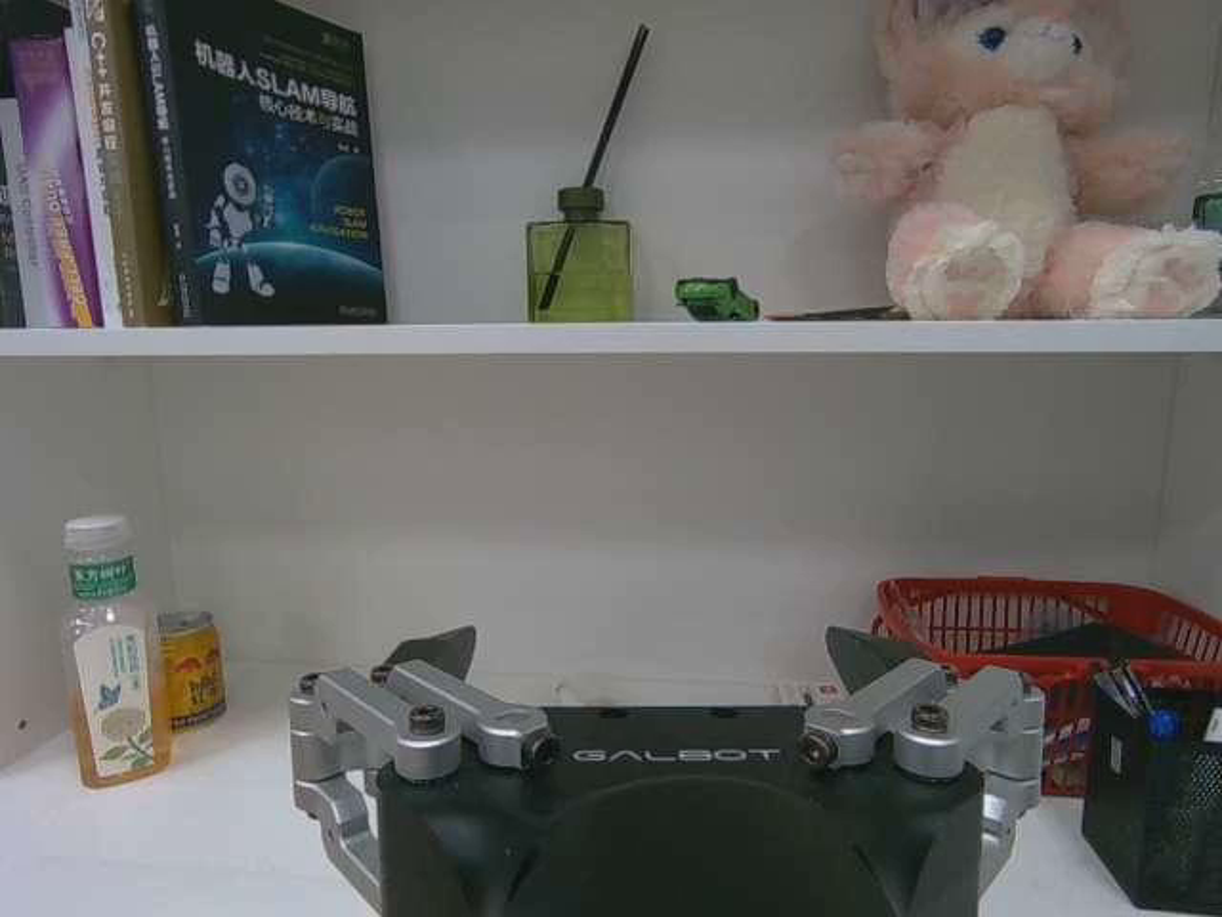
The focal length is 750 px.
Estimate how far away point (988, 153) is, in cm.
52.8
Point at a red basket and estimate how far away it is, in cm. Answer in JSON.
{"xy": [1032, 619], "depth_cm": 68.2}
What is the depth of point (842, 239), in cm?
65.5
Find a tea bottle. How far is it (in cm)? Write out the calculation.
Location: (107, 652)
Endpoints: (96, 517), (129, 782)
Size in pixels = √((129 - 96)² + (782 - 517)²) = 267 px
Physical size ≈ 20.7 cm
Depth = focal length · physical size / size in pixels = 750 · 20.7 / 267 = 58.1 cm
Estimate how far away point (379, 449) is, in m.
0.738
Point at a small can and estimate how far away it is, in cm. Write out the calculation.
Location: (188, 669)
Endpoints: (187, 612), (199, 722)
Size in pixels = √((199 - 187)² + (722 - 612)²) = 111 px
Physical size ≈ 9.7 cm
Depth = focal length · physical size / size in pixels = 750 · 9.7 / 111 = 65.5 cm
